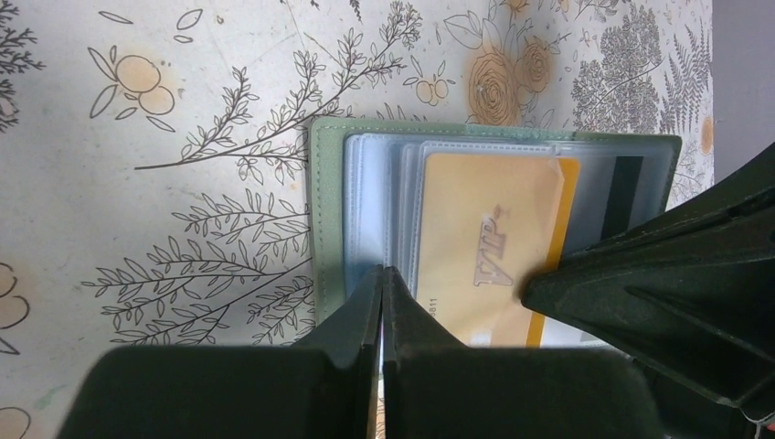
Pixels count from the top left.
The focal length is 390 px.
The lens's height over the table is 127 mm.
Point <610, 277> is 68 mm above the table.
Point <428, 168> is 27 mm above the table.
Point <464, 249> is 29 mm above the table.
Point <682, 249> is 86 mm above the table.
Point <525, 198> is 44 mm above the table.
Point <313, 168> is 0 mm above the table.
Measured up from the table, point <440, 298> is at 21 mm.
